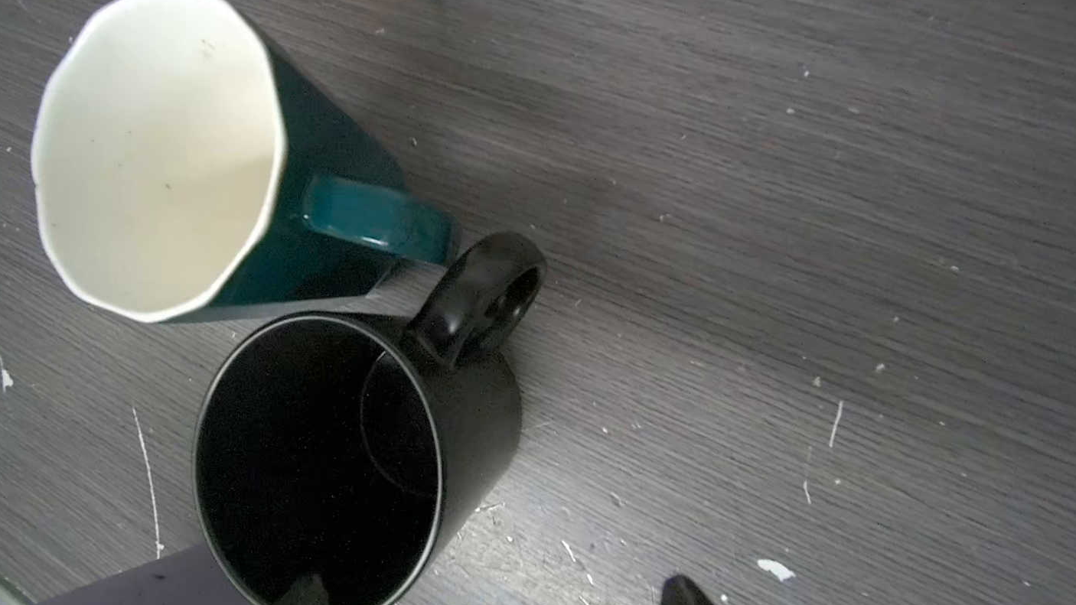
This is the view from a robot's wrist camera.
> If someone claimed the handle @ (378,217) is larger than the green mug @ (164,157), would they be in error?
Yes
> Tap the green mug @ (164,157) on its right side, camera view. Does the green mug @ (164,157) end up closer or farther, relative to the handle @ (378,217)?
Farther
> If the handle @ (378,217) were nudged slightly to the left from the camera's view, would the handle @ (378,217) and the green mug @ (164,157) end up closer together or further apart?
Closer together
